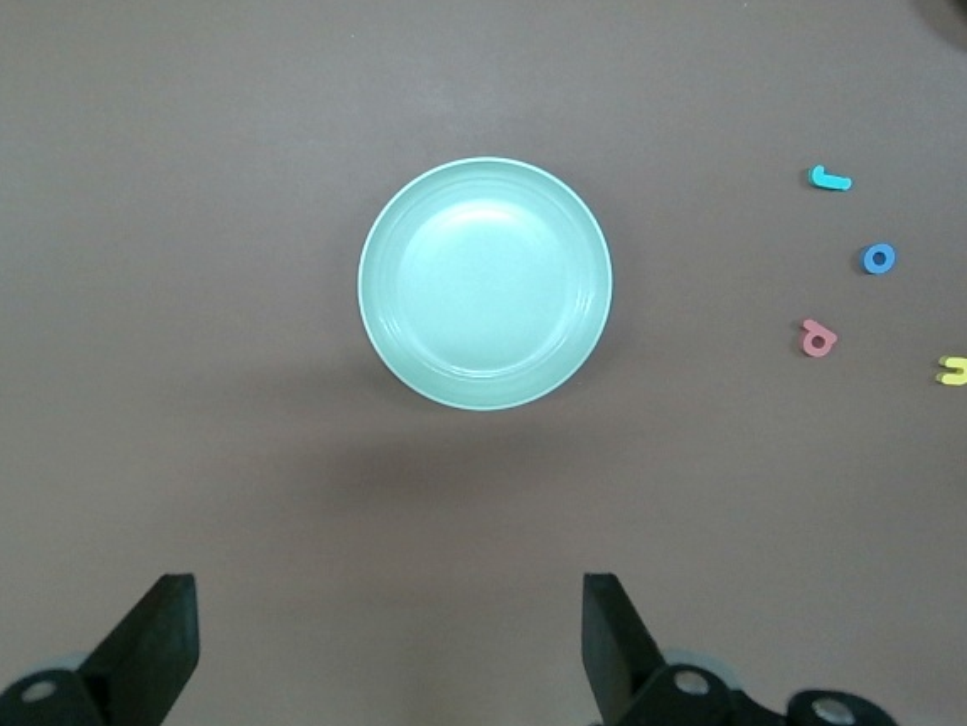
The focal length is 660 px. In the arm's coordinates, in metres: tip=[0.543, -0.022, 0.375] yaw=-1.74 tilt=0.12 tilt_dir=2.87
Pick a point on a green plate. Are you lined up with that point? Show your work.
Green plate: pixel (482, 283)
Spot straight below the gripper: (425, 322)
Error right in the picture: about 0.047 m
Error up in the picture: about 0.030 m
Picture right, in the arm's axes = (cos(yaw), sin(yaw)) = (cos(-1.74), sin(-1.74)) = (-0.168, -0.986)
Picture up, in the arm's axes = (-sin(yaw), cos(yaw)) = (0.986, -0.168)
Move = error right * picture right + error up * picture up = 0.047 * (-0.168, -0.986) + 0.030 * (0.986, -0.168) = (0.022, -0.051) m
Target = tip + move = (0.543, -0.022) + (0.022, -0.051) = (0.565, -0.073) m
Length of the move = sqrt(0.022^2 + (-0.051)^2) = 0.056 m
Lined up (within 0.02 m)? 0.056 >= 0.02, so no
